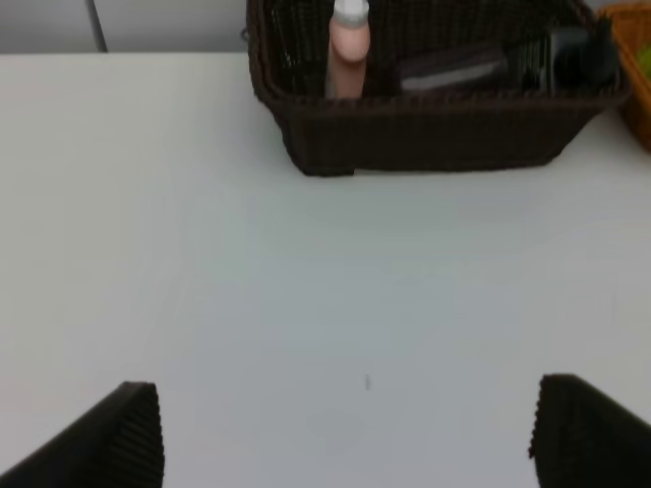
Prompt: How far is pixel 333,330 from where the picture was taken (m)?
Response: I'd estimate 0.449 m.

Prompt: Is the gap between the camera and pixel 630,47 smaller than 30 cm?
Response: No.

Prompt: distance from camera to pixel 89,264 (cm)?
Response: The camera is 47.4 cm from pixel 89,264.

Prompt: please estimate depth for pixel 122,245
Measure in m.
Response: I'd estimate 0.485 m.

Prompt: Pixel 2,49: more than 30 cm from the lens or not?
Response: Yes.

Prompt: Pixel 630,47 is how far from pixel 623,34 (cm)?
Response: Straight line: 1.6 cm.

